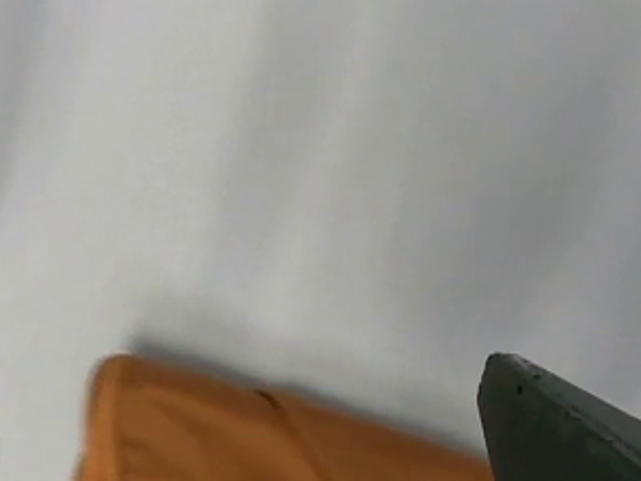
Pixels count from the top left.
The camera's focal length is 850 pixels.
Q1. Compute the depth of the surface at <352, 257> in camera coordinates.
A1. The surface at <352, 257> sits about 28.3 centimetres away.

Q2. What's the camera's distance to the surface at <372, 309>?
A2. Approximately 28.1 centimetres.

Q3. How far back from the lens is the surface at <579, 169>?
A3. About 25.5 centimetres from the camera.

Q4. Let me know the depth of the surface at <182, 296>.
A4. 31.0 centimetres, roughly.

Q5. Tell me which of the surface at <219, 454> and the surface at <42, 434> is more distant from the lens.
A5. That's the surface at <42, 434>.

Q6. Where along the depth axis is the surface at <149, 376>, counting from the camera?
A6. 29.3 centimetres or so.

